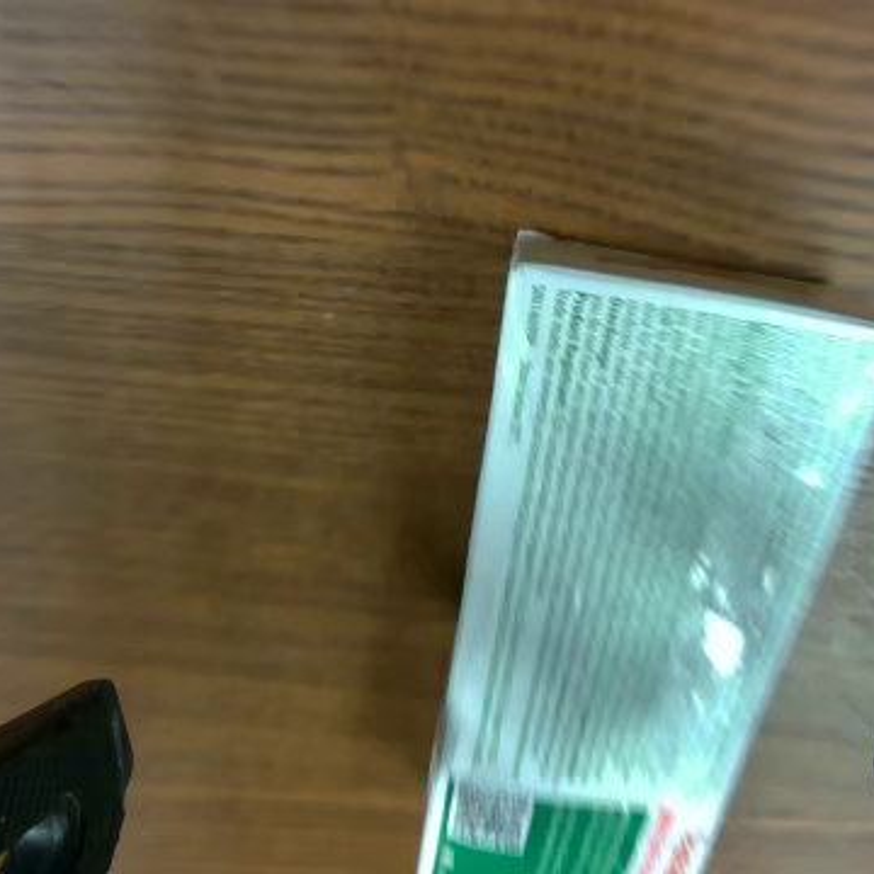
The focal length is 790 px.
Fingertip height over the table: 4.8 cm
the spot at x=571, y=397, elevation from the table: 2.5 cm
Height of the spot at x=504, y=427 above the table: 2.5 cm
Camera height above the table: 11.8 cm
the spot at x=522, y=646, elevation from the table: 2.6 cm
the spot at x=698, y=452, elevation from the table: 2.5 cm
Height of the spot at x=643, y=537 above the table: 2.5 cm
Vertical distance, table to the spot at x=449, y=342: 0.0 cm
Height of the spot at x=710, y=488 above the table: 2.5 cm
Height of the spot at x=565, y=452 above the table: 2.5 cm
